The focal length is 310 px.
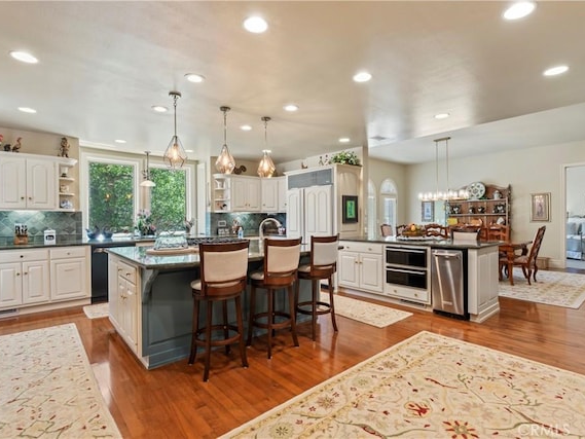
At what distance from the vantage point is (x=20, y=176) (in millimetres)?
4584

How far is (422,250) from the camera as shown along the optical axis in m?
4.25

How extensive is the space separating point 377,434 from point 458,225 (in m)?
7.27

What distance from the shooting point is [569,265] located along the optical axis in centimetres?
757

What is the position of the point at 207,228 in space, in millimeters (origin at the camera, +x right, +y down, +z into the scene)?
(-1902, 205, 7036)

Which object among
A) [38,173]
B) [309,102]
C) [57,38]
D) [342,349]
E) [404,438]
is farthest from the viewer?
[38,173]

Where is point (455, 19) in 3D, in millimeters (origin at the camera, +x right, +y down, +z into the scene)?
(1120, -1372, 2114)

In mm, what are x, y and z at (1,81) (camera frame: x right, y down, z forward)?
(-2839, -1347, 3118)

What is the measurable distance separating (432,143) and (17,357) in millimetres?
7676

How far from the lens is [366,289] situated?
496 centimetres

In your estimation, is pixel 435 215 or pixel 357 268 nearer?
pixel 357 268

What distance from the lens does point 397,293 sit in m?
4.57

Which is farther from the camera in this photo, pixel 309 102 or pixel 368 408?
pixel 309 102

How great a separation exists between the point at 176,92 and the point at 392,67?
2213 mm

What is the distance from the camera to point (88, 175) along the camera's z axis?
19.6ft

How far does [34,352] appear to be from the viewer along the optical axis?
3094 millimetres

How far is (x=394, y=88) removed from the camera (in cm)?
331

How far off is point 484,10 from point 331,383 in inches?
112

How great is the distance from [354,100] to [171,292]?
9.38ft

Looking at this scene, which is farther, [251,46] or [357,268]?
[357,268]

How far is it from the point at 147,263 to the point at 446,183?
878cm

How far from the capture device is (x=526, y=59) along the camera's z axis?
2.65 meters

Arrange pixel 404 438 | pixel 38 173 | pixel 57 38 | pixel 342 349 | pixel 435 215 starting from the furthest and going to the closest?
pixel 435 215, pixel 38 173, pixel 342 349, pixel 57 38, pixel 404 438
